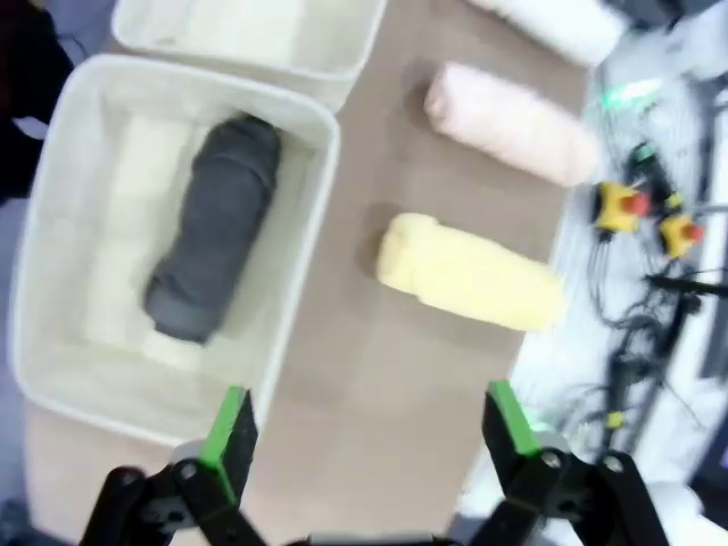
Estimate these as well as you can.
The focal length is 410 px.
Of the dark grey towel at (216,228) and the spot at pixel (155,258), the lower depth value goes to the dark grey towel at (216,228).
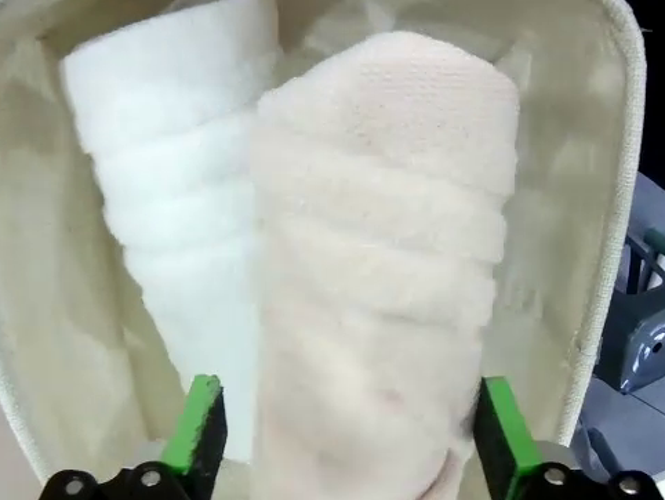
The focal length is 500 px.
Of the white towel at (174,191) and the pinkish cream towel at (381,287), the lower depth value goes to the pinkish cream towel.
